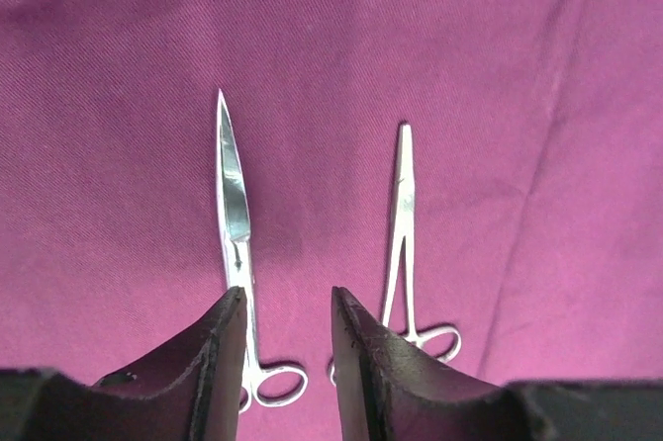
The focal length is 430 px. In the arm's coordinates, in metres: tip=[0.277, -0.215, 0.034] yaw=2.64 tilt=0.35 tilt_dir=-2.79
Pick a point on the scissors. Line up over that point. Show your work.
Scissors: at (233, 208)
Where the gripper would land: (277, 261)
Offset right in the image: about -0.015 m
Offset up in the image: about 0.026 m
Image right, in the arm's axes = (cos(yaw), sin(yaw)) = (cos(2.64), sin(2.64)) = (-0.877, 0.481)
Image up, in the arm's axes = (-sin(yaw), cos(yaw)) = (-0.481, -0.877)
Move = offset right * image right + offset up * image up = -0.015 * (-0.877, 0.481) + 0.026 * (-0.481, -0.877) = (0.001, -0.030) m
Goal = tip + move = (0.277, -0.215) + (0.001, -0.030) = (0.278, -0.245) m
Distance to move = sqrt(0.001^2 + (-0.030)^2) = 0.030 m
Lined up already (within 0.02 m)? 0.030 >= 0.02, so no
